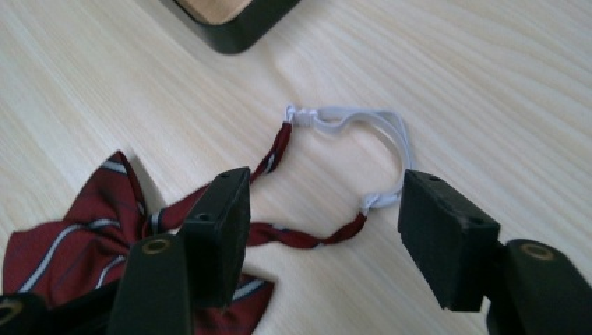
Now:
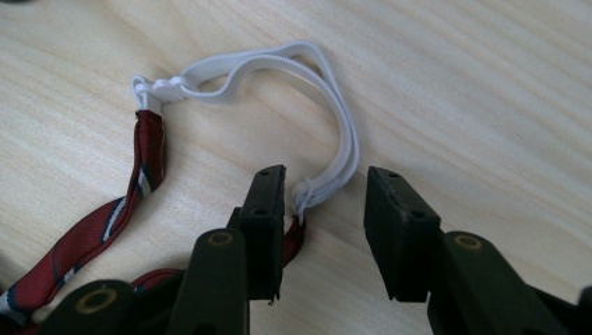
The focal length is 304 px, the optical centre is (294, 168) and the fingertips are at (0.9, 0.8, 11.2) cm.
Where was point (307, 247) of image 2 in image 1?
[359, 237]
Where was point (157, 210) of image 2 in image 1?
[265, 187]
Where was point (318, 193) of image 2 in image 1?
[380, 200]
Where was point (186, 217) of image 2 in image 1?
[283, 196]
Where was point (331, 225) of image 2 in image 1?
[379, 226]
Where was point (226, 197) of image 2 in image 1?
[314, 191]
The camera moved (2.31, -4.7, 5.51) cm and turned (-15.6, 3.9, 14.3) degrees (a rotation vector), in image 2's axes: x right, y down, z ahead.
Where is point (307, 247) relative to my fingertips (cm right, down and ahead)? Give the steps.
In image 1: (359, 237)
Lens distortion: small
Without the rotation = (359, 237) rotated by (15.6, -3.9, -14.3) degrees = (341, 139)
Shift in y = 139 - 247 = -108 px
Pixels from centre = 139 - 168 = -29 px
Depth = (focal length * move down - pixels from centre * move ahead) / shift = (304 * (-4.7) - (-29) * 5.51) / (-108) = (-1428.8 - (-159.79)) / (-108) = -1269.01 / (-108) = 11.8 cm
Right of the camera = (x - centre x) * depth / focal length = (307 - 294) * 11.8 / 304 = 0.5 cm
Down from the camera = (y - centre y) * depth / focal length = (247 - 168) * 11.8 / 304 = 3.1 cm
From the fingertips = (right, down, depth) - fingertips = (0.5, 3.1, 11.8) - (0.9, 0.8, 11.2) = (-0.4, 2.3, 0.6) cm
Between the fingers? no
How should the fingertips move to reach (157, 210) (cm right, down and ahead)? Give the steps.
In image 1: (265, 187)
Lens distortion: small
Without the rotation = (265, 187) rotated by (15.6, -3.9, -14.3) degrees = (239, 113)
Shift in y = 113 - 210 = -97 px
Pixels from centre = 113 - 168 = -55 px
Depth = (focal length * move down - pixels from centre * move ahead) / shift = (304 * (-4.7) - (-55) * 5.51) / (-97) = (-1428.8 - (-303.05)) / (-97) = -1125.75 / (-97) = 11.6 cm
Right of the camera = (x - centre x) * depth / focal length = (157 - 294) * 11.6 / 304 = -5.2 cm
Down from the camera = (y - centre y) * depth / focal length = (210 - 168) * 11.6 / 304 = 1.6 cm
From the fingertips = (right, down, depth) - fingertips = (-5.2, 1.6, 11.6) - (0.9, 0.8, 11.2) = (-6.1, 0.8, 0.4) cm
Between the fingers? no
